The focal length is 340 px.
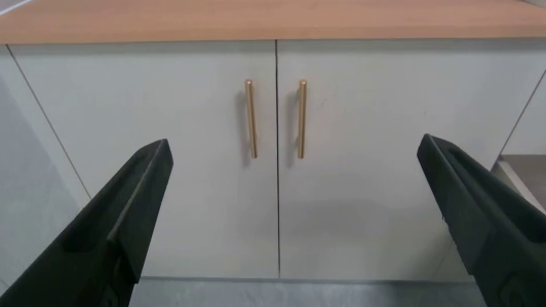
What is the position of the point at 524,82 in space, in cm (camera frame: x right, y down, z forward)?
(39.4, -11.1, 51.4)

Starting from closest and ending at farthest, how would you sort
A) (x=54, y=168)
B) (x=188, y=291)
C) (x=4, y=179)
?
(x=4, y=179)
(x=54, y=168)
(x=188, y=291)

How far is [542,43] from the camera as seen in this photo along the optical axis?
0.475m

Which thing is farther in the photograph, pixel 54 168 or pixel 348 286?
pixel 348 286

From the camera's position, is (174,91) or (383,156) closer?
(174,91)

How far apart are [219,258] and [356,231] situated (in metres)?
0.344

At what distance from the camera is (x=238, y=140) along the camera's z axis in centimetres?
59.0

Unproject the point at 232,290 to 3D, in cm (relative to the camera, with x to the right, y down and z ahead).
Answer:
(-12.1, 40.8, 96.8)

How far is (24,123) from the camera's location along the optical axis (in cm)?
56.5

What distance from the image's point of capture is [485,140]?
22.89 inches

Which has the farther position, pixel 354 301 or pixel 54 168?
pixel 354 301

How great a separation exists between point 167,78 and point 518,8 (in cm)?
56.3

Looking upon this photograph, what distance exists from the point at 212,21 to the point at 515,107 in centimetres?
50.5

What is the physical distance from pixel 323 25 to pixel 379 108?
16.7 cm

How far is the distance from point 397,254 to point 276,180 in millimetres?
388

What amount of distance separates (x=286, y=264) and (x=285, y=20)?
0.594 metres

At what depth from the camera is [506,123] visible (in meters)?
0.563

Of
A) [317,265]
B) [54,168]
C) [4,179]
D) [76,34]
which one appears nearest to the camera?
[76,34]

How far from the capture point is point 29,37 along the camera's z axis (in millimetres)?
471

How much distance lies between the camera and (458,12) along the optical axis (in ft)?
1.654

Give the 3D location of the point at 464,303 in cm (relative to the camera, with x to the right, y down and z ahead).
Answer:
(54.9, 43.0, 92.1)

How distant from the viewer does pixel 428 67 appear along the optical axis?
0.498 meters

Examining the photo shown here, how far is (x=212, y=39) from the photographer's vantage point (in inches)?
18.37
